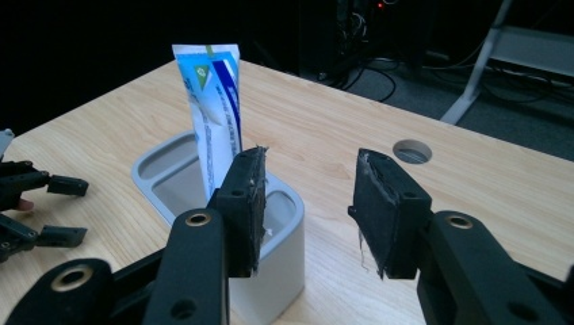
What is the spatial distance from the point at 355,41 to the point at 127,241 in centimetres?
172.5

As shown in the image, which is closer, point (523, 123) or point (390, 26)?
point (523, 123)

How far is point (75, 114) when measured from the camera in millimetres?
522

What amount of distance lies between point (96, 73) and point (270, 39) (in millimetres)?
911

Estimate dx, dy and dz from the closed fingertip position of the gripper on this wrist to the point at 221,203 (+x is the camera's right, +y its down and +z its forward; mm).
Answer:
(-25, 4, -38)

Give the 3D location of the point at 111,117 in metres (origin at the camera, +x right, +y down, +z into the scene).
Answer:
(-0.303, -0.078, 0.508)

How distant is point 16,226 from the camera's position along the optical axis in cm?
28.5

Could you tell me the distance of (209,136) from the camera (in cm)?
21.8

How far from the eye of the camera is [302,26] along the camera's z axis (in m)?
1.43

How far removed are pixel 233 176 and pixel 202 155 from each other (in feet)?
0.50

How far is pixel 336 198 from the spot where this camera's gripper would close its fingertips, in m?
0.24

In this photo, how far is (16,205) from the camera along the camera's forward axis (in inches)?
13.48

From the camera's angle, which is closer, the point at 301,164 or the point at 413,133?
the point at 301,164

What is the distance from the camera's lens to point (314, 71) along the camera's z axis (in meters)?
1.64

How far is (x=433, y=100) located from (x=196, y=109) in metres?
1.61

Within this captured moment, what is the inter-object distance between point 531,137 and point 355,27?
1.06m

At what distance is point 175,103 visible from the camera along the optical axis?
1.716ft

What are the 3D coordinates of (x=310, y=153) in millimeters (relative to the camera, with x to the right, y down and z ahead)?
(33, -12, 404)

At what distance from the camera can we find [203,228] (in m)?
0.07

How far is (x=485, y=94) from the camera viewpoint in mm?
1569

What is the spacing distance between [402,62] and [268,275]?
1.96m

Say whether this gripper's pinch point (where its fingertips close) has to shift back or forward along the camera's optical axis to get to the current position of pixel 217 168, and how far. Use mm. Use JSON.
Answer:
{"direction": "forward", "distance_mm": 112}

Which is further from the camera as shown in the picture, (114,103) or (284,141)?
(114,103)

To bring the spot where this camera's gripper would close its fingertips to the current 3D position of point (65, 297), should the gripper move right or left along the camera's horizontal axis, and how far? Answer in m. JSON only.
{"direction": "left", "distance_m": 0.047}

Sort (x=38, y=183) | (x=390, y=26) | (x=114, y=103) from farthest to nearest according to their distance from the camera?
(x=390, y=26) > (x=114, y=103) > (x=38, y=183)

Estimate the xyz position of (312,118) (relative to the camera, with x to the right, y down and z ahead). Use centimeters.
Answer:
(4.0, -6.8, 46.1)

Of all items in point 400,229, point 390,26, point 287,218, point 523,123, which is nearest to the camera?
point 400,229
